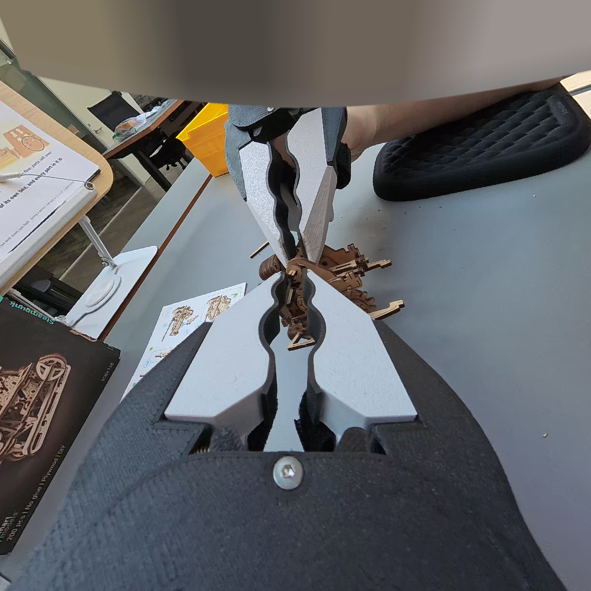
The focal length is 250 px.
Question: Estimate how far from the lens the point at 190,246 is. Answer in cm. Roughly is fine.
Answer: Depth: 44 centimetres.

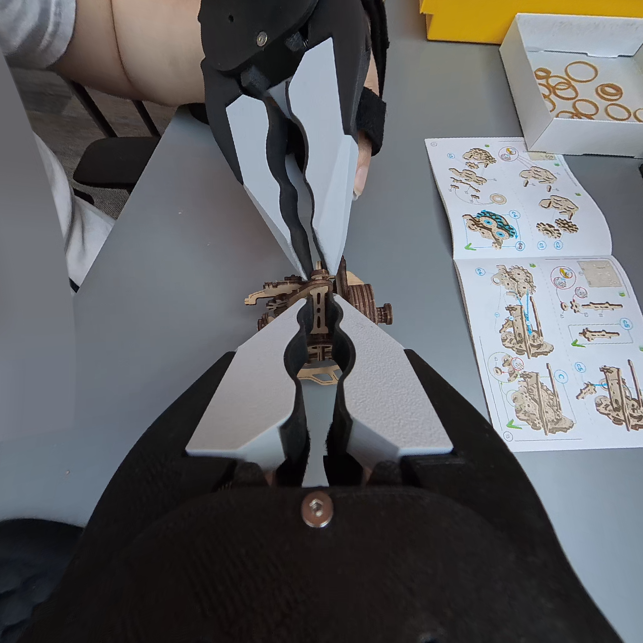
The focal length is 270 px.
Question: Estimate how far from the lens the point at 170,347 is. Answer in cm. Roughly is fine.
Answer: Depth: 21 centimetres.

